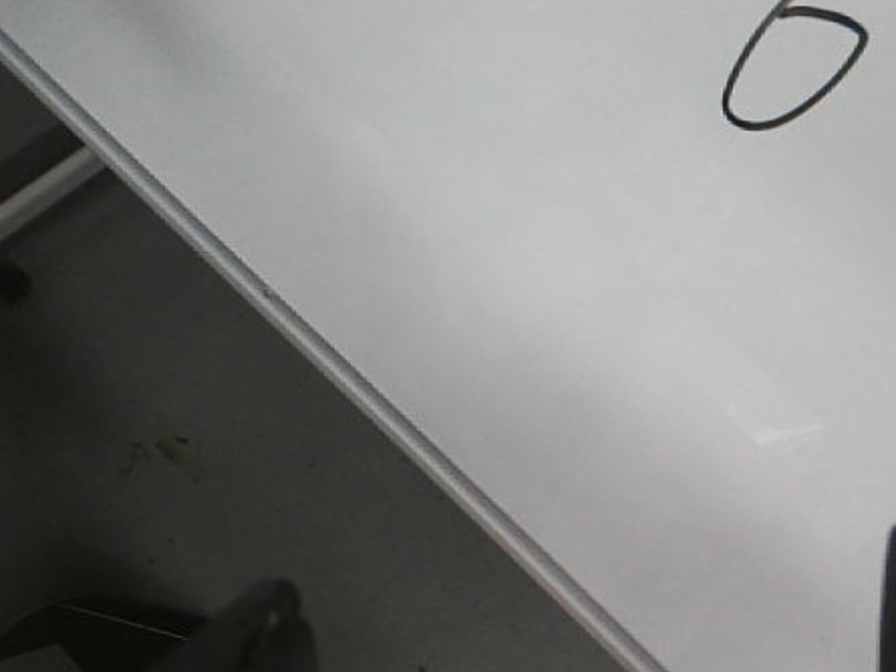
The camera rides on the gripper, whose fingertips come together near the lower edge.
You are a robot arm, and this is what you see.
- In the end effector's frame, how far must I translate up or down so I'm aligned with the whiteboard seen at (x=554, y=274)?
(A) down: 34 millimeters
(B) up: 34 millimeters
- (A) down: 34 millimeters
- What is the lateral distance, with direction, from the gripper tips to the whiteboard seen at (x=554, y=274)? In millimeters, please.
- left: 18 millimeters
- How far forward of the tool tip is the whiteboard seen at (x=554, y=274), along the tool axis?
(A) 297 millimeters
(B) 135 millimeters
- (A) 297 millimeters
